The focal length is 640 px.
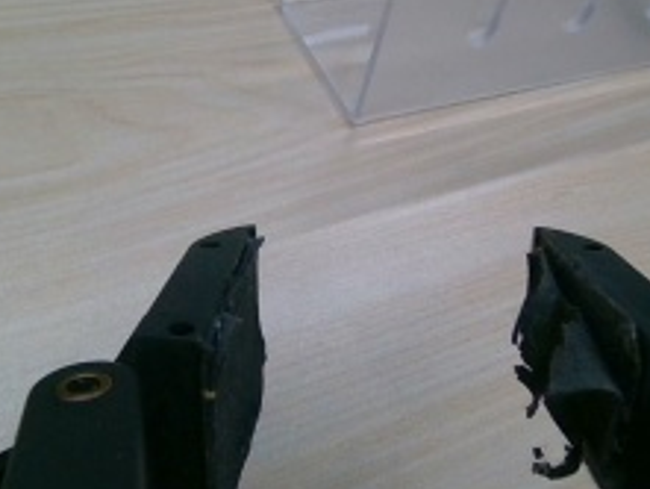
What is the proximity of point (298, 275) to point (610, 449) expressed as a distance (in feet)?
0.331

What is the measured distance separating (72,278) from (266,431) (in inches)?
2.39

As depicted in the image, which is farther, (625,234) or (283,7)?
(283,7)

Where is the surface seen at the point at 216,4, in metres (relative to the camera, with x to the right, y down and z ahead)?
(-0.039, -0.085, 0.228)

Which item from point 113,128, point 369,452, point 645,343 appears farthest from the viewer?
point 113,128

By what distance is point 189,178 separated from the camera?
0.595 ft

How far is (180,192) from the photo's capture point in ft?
0.583

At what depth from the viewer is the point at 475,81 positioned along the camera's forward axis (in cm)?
20.8

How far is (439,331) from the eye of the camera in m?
0.166

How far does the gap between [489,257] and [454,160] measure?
1.47 inches

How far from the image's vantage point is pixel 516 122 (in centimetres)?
21.9

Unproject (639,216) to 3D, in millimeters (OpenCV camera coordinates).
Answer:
(102, -9, 203)

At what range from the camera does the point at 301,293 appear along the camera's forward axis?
16.6 centimetres

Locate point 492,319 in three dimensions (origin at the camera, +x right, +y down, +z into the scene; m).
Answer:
(0.045, 0.020, 0.171)

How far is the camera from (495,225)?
191 mm

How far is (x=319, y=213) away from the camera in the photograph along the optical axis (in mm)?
182

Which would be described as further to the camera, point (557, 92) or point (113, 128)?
point (557, 92)

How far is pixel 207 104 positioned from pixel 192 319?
13.4 centimetres

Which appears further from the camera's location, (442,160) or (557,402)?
(442,160)

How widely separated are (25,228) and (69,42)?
7.3cm

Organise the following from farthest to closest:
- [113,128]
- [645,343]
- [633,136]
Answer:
[633,136] → [113,128] → [645,343]

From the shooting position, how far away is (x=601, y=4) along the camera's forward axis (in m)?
0.199

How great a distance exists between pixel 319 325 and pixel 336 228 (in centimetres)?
3.1
